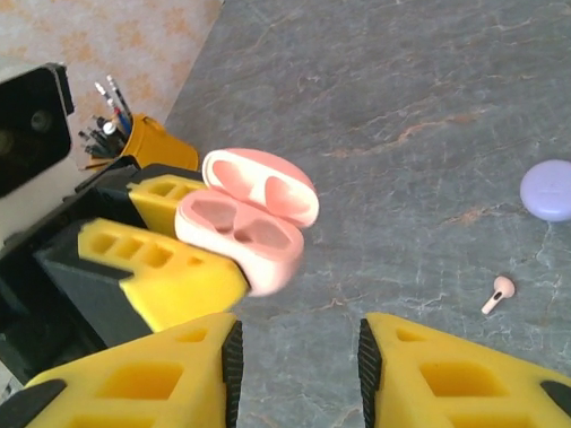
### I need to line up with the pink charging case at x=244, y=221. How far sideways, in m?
left 0.020

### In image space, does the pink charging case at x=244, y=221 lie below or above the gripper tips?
above

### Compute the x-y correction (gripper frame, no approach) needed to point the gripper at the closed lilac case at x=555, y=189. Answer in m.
right 0.195, down 0.090

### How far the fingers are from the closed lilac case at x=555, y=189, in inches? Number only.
12.3

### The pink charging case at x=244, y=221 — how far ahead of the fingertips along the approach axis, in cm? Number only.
6.6

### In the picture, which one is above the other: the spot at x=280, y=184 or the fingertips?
the spot at x=280, y=184

